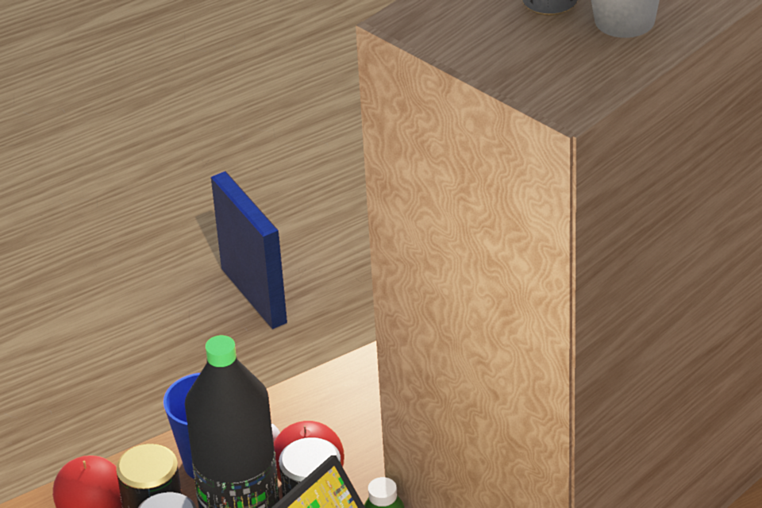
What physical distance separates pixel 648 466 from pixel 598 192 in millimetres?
428

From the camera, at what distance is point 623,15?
2.308 metres

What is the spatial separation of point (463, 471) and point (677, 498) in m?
0.239

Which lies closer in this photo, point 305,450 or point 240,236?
point 305,450

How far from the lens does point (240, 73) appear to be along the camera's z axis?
504.0 cm

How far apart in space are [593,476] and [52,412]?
77.18 inches

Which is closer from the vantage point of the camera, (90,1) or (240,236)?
(240,236)

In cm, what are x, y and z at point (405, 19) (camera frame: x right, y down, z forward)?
(2.3, -22.0, 236.8)

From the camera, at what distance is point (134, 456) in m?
2.731

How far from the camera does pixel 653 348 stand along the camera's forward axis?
2504 millimetres

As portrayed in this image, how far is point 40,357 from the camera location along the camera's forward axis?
14.550ft

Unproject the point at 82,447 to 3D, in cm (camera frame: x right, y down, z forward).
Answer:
(-50.3, 32.6, 426.1)

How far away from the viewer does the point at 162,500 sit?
2679mm

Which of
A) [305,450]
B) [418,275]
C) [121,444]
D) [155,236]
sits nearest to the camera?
[418,275]

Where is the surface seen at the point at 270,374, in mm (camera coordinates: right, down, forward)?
(-191, 208, 4375)

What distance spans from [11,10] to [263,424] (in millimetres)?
2781

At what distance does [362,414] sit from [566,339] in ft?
1.969

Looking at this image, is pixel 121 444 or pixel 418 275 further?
pixel 121 444

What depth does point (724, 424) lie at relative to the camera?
2700 millimetres

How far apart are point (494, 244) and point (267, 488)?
0.451 metres

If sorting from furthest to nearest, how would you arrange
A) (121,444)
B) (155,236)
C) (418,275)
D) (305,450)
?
1. (155,236)
2. (121,444)
3. (305,450)
4. (418,275)

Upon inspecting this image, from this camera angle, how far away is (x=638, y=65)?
229.7 centimetres

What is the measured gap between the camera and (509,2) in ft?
7.809
